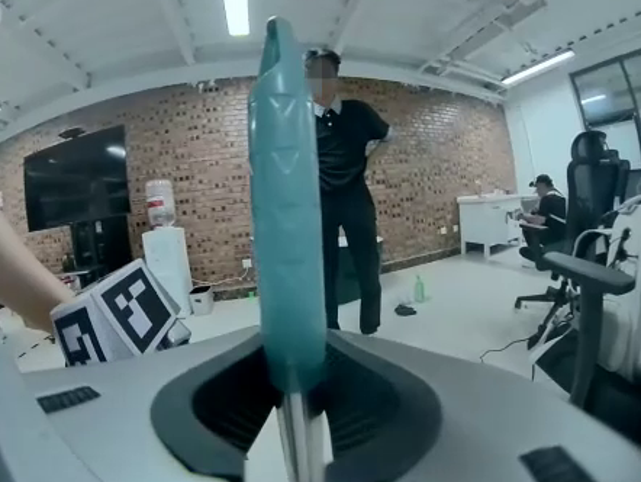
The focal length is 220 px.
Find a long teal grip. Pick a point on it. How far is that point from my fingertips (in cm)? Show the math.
Where the fingertips would meet: pixel (287, 321), depth ~ 10.7 cm
Long teal grip: pixel (283, 143), depth ~ 7.5 cm
Forward = object depth - fingertip depth = 7.5 - 10.7 = -3.2 cm
Right of the fingertips ~ 0.1 cm
Down from the fingertips ~ -8.0 cm
Total distance = sqrt(forward**2 + right**2 + down**2) = sqrt((-3.2)**2 + 0.1**2 + (-8.0)**2) = 8.6 cm
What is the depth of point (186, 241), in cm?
216.6
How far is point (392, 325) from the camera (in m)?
1.412
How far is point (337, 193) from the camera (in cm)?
105.4
